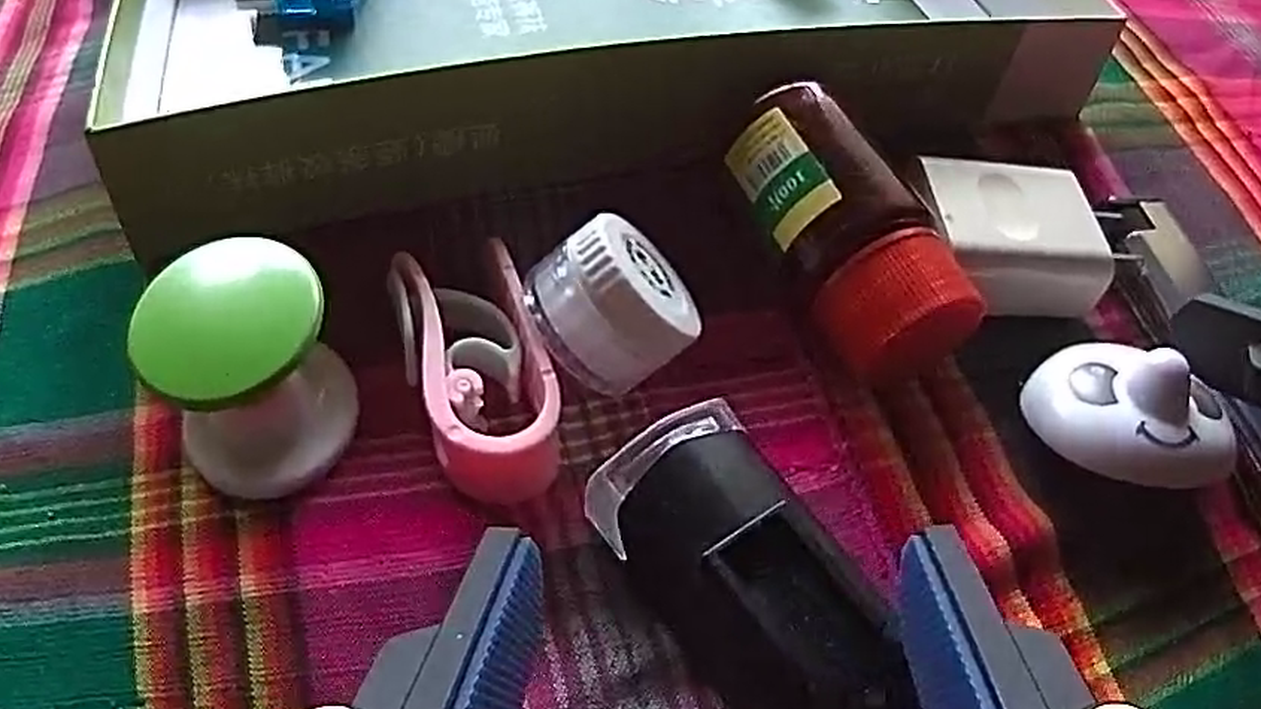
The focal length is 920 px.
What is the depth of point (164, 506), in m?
0.14
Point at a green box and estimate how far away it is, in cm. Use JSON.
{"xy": [579, 2], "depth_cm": 24.1}
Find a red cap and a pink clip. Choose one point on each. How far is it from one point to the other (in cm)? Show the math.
Red cap: at (903, 305), depth ≈ 15.6 cm
Pink clip: at (496, 345), depth ≈ 15.3 cm
Offset across the image ≈ 7.0 cm
Depth offset = 15.6 - 15.3 = 0.3 cm
Distance = √(offset across the image² + depth offset²) = √(7.0² + 0.3²) = 7.0 cm
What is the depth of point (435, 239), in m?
0.18
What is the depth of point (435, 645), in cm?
9.1
